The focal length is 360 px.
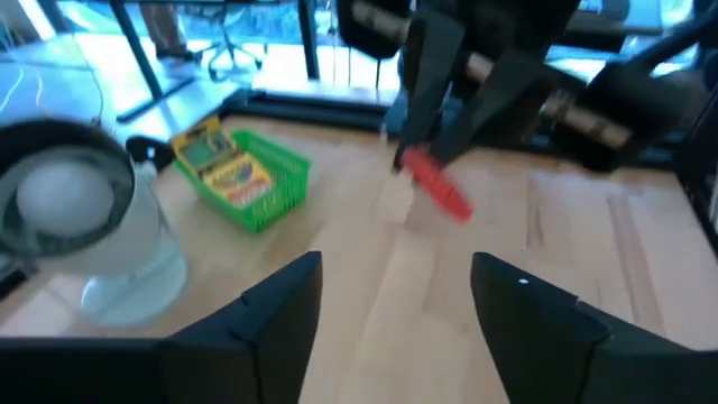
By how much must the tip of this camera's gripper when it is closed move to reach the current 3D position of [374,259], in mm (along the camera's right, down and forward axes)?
(3, 41, 293)

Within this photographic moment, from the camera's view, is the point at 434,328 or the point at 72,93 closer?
the point at 434,328

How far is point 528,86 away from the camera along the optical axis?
0.17 meters

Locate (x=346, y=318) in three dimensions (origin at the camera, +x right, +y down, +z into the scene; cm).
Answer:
(-1.6, 10.8, 34.9)

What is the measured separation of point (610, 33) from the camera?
0.75 meters

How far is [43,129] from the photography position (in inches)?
10.83

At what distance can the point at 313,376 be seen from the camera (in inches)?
12.17

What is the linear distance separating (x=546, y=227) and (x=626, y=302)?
0.11 m

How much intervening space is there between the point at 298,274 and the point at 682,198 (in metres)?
0.55

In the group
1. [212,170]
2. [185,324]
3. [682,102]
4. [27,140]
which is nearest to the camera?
[682,102]

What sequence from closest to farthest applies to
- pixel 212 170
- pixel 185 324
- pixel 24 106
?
pixel 185 324 → pixel 212 170 → pixel 24 106

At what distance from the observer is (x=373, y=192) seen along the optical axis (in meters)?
0.49

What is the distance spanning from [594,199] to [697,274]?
129 mm

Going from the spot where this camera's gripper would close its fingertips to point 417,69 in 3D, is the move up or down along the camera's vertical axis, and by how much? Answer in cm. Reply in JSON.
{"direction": "up", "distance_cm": 9.4}

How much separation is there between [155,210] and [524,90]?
325 mm

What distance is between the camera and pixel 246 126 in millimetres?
648

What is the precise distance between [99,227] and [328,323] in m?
0.21

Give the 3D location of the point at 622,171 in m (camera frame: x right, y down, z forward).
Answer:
(0.358, -0.048, 0.496)

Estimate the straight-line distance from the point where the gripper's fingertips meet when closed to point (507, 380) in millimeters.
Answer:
41

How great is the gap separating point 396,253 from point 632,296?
0.768 feet

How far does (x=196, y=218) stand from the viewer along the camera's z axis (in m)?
0.47

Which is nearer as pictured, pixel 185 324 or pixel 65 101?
pixel 185 324

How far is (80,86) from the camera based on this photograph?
3003mm

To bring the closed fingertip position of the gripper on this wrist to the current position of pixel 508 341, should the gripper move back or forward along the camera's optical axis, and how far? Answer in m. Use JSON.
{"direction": "back", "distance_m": 0.026}

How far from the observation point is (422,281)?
1.239 ft

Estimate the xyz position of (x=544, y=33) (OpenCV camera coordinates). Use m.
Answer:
(0.093, -0.088, 0.184)

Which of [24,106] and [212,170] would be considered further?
[24,106]
